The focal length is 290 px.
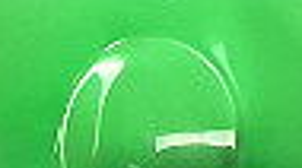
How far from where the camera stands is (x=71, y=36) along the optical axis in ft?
0.648

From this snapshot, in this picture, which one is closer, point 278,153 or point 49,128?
point 278,153

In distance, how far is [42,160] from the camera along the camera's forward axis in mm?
205

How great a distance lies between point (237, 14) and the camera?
0.118 metres

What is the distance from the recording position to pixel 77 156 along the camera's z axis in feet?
0.679

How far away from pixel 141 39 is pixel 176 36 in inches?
1.03

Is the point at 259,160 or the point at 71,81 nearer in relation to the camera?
the point at 259,160

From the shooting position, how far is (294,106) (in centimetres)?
9.6

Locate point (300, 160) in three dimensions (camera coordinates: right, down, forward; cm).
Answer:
(5.0, 2.6, 9.2)

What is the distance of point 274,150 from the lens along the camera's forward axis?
109 millimetres

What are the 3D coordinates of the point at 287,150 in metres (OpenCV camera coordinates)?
(0.050, 0.024, 0.100)

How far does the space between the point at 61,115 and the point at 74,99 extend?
14 millimetres

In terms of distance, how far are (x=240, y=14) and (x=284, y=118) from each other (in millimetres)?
45

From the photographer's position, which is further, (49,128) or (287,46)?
(49,128)

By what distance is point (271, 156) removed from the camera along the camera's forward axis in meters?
0.111

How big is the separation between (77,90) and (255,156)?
13.5 cm

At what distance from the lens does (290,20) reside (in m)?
0.087

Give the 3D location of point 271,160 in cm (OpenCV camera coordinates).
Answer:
(4.8, 3.1, 11.1)

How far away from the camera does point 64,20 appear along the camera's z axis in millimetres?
191
